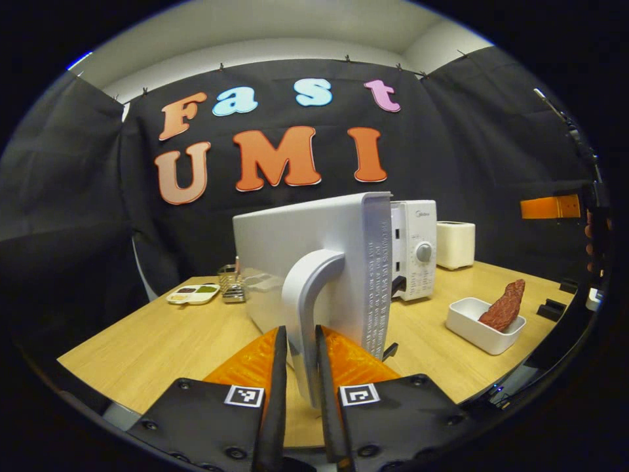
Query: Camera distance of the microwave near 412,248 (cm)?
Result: Around 37.5 cm
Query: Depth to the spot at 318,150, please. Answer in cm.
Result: Around 85.4 cm
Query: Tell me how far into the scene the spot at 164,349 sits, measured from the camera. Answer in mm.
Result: Around 269 mm
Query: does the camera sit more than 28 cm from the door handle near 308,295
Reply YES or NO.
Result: NO
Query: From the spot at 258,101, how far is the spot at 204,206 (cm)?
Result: Around 66.1 cm
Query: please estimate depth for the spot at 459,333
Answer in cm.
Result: Around 24.3 cm
